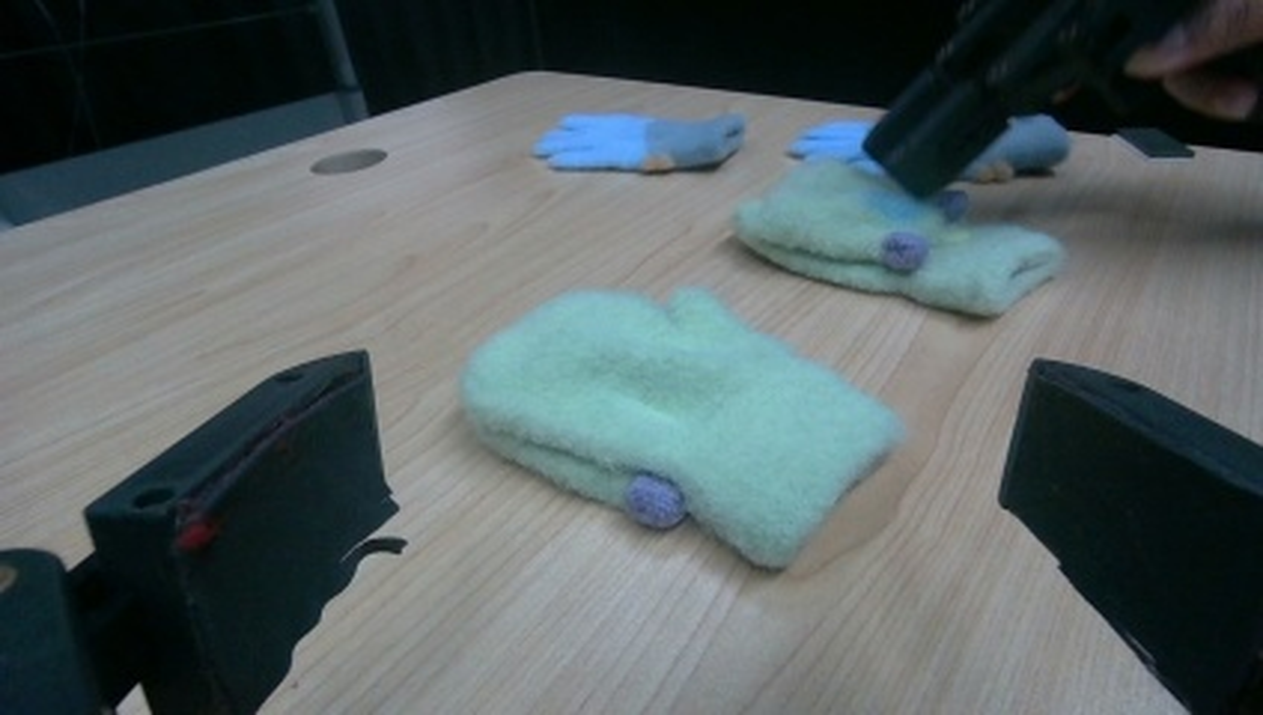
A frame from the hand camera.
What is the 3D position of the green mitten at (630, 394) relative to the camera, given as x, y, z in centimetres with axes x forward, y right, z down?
[18.0, 0.0, 1.0]
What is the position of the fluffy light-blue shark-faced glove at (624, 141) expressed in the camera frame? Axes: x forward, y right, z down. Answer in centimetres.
[39.3, -0.5, -13.2]
